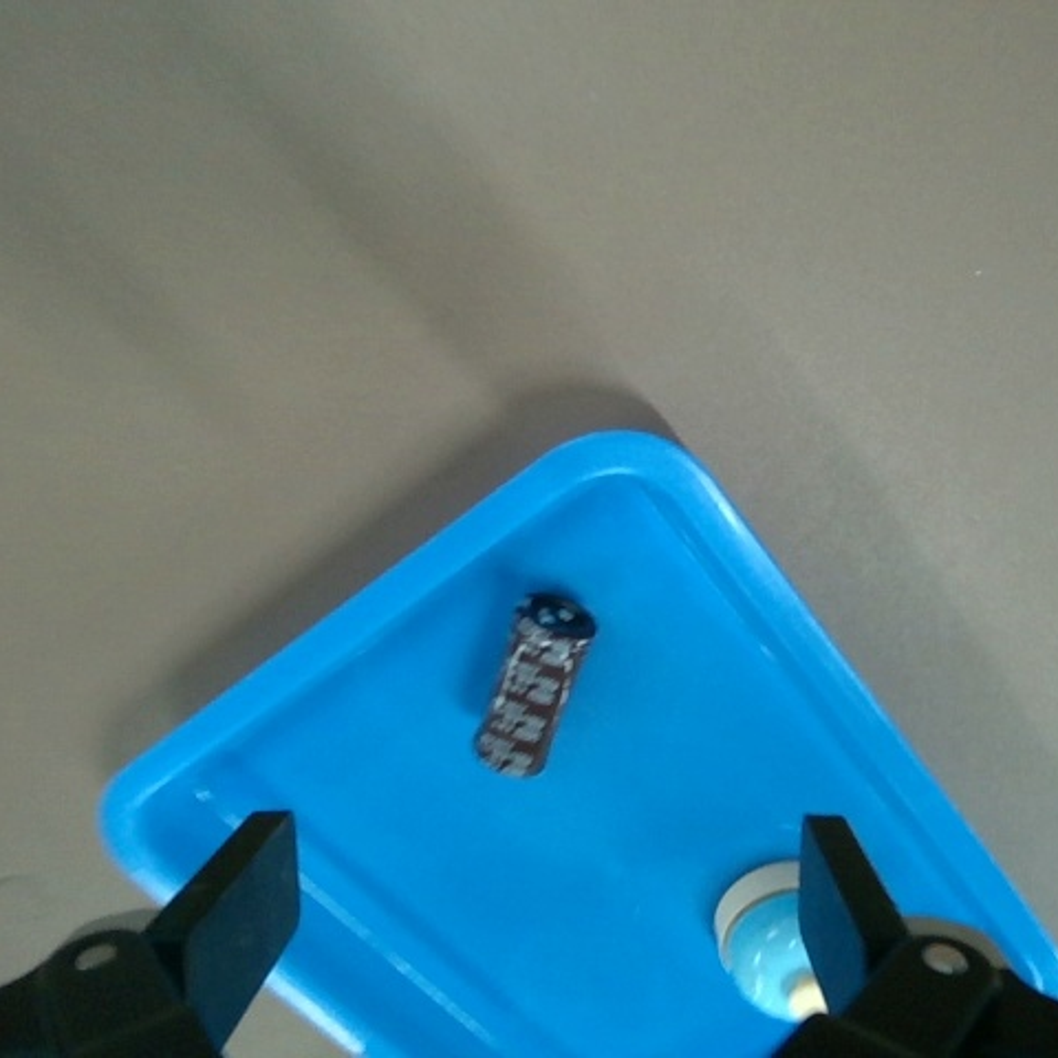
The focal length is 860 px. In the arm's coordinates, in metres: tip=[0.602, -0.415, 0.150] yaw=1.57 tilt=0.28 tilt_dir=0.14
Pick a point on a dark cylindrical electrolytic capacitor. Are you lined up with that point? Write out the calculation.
Dark cylindrical electrolytic capacitor: at (554, 629)
Going straight down, the gripper lands at: (554, 563)
Gap right in the image ≈ 0.000 m
Gap up in the image ≈ -0.014 m
Image right, in the arm's axes = (cos(yaw), sin(yaw)) = (cos(1.57), sin(1.57)) = (0.001, 1.000)
Image up, in the arm's axes = (-sin(yaw), cos(yaw)) = (-1.000, 0.001)
Move = gap right × image right + gap up × image up = 0.000 × (0.001, 1.000) + (-0.014) × (-1.000, 0.001) = (0.014, 0.000) m
Goal = tip + move = (0.602, -0.415) + (0.014, 0.000) = (0.616, -0.415) m
Distance to move = √(0.014² + 0.000²) = 0.014 m
Lined up (within 0.02 m)? 0.014 < 0.02, so yes
